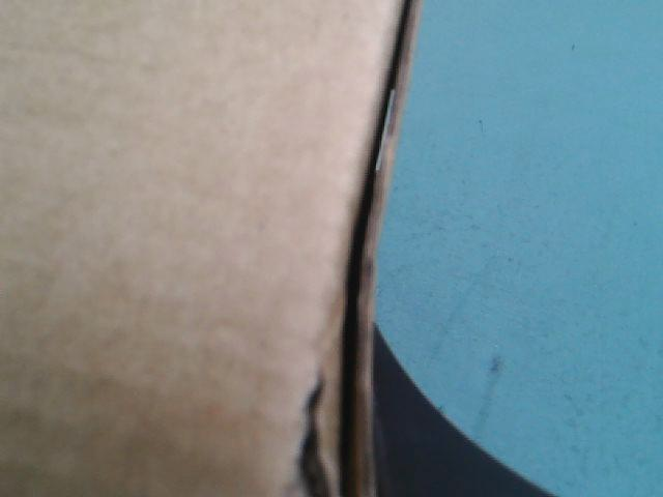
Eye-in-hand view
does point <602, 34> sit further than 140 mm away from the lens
yes

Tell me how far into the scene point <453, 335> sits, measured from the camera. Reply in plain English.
The scene depth at point <453, 335> is 277 mm.

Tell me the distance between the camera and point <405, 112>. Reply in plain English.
Along the camera's viewing axis, point <405, 112> is 323 mm out.

